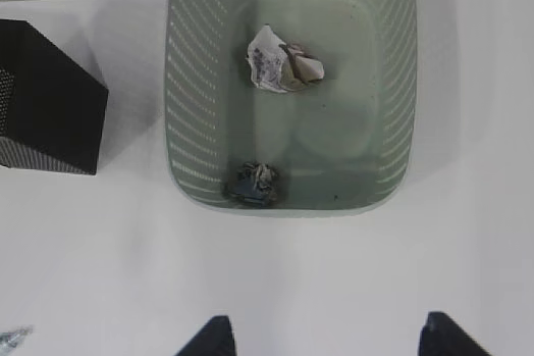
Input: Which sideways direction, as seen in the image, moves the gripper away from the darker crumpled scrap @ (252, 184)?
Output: right
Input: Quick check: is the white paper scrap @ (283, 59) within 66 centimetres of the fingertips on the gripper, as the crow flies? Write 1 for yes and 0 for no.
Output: 1
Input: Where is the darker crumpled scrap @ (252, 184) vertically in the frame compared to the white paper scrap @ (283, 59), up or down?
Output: down
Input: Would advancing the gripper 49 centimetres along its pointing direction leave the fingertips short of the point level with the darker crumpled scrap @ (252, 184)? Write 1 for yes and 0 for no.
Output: 0
